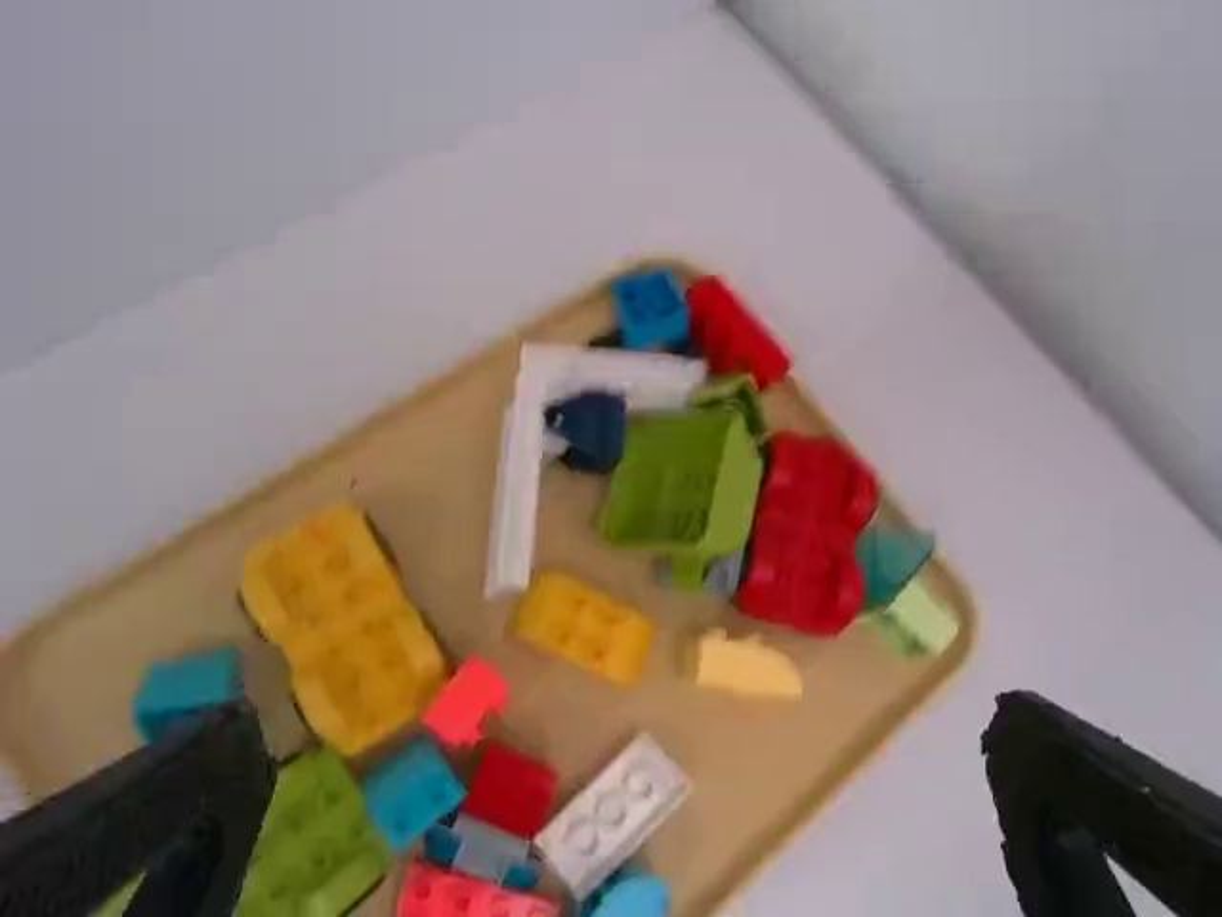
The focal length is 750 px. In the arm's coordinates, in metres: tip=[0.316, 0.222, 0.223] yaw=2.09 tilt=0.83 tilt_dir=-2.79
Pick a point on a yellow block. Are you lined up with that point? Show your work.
Yellow block: at (575, 621)
Where the gripper would land if it went straight down: (527, 744)
Offset right in the picture ~ 0.018 m
Offset up in the picture ~ 0.052 m
Picture right, in the arm's axes = (cos(yaw), sin(yaw)) = (cos(2.09), sin(2.09)) = (-0.496, 0.868)
Picture up, in the arm's axes = (-sin(yaw), cos(yaw)) = (-0.868, -0.496)
Move = offset right * picture right + offset up * picture up = 0.018 * (-0.496, 0.868) + 0.052 * (-0.868, -0.496) = (-0.054, -0.010) m
New position = tip + move = (0.316, 0.222) + (-0.054, -0.010) = (0.262, 0.212) m
Length of the move = sqrt((-0.054)**2 + (-0.010)**2) = 0.055 m
Lined up (within 0.02 m)? 0.055 >= 0.02, so no
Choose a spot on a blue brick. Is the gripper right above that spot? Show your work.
Blue brick: at (652, 304)
Where the gripper would land if it went straight down: (527, 744)
Offset right in the picture ~ 0.051 m
Offset up in the picture ~ 0.209 m
Picture right, in the arm's axes = (cos(yaw), sin(yaw)) = (cos(2.09), sin(2.09)) = (-0.496, 0.868)
Picture up, in the arm's axes = (-sin(yaw), cos(yaw)) = (-0.868, -0.496)
Move = offset right * picture right + offset up * picture up = 0.051 * (-0.496, 0.868) + 0.209 * (-0.868, -0.496) = (-0.207, -0.059) m
New position = tip + move = (0.316, 0.222) + (-0.207, -0.059) = (0.109, 0.163) m
Length of the move = sqrt((-0.207)**2 + (-0.059)**2) = 0.215 m
Lined up (within 0.02 m)? 0.215 >= 0.02, so no
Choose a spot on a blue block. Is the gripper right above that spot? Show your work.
Blue block: at (193, 682)
Where the gripper would land if it went straight down: (527, 744)
Offset right in the picture ~ -0.134 m
Offset up in the picture ~ 0.023 m
Picture right, in the arm's axes = (cos(yaw), sin(yaw)) = (cos(2.09), sin(2.09)) = (-0.496, 0.868)
Picture up, in the arm's axes = (-sin(yaw), cos(yaw)) = (-0.868, -0.496)
Move = offset right * picture right + offset up * picture up = -0.134 * (-0.496, 0.868) + 0.023 * (-0.868, -0.496) = (0.047, -0.128) m
New position = tip + move = (0.316, 0.222) + (0.047, -0.128) = (0.363, 0.094) m
Length of the move = sqrt(0.047**2 + (-0.128)**2) = 0.136 m
Lined up (within 0.02 m)? 0.136 >= 0.02, so no
